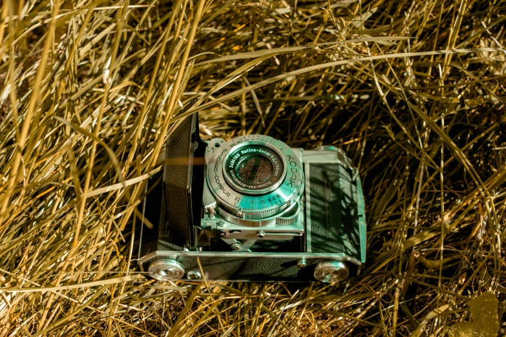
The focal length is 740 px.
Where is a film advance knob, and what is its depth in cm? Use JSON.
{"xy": [331, 271], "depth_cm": 40.3}
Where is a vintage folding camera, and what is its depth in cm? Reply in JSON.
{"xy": [253, 211], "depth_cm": 37.3}
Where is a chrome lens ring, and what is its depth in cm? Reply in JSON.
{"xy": [263, 195], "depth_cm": 37.7}
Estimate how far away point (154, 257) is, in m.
0.393
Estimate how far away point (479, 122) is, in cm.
46.9
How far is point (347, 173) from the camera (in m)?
0.426
